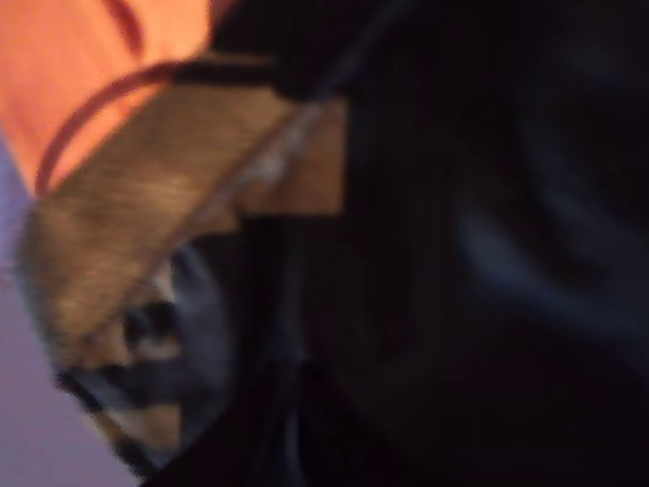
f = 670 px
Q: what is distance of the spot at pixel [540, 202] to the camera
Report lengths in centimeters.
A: 12 centimeters
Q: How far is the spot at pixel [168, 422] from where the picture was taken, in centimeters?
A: 15 centimeters
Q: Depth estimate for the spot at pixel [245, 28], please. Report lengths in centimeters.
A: 13 centimeters
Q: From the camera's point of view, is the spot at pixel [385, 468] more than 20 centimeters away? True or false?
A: false
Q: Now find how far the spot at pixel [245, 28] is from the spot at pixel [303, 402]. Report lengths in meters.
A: 0.07 meters
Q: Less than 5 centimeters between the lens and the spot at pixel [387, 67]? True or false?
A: false
